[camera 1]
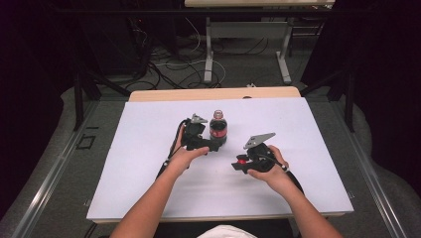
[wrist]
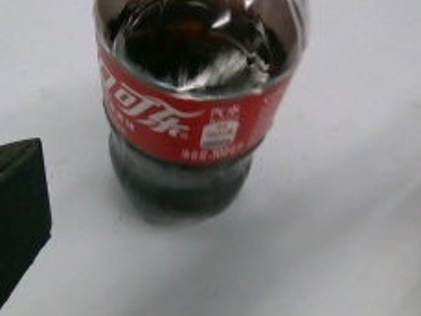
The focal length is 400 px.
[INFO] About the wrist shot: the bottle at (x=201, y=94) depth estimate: 10.4 cm
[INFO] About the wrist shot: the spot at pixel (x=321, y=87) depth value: 24.0 cm
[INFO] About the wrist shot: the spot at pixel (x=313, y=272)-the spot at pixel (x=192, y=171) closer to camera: the spot at pixel (x=192, y=171)
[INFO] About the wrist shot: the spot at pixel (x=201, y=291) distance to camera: 16.9 cm
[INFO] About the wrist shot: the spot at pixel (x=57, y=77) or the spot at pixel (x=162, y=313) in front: the spot at pixel (x=162, y=313)
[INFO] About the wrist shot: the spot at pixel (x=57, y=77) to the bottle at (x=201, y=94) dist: 13.9 cm
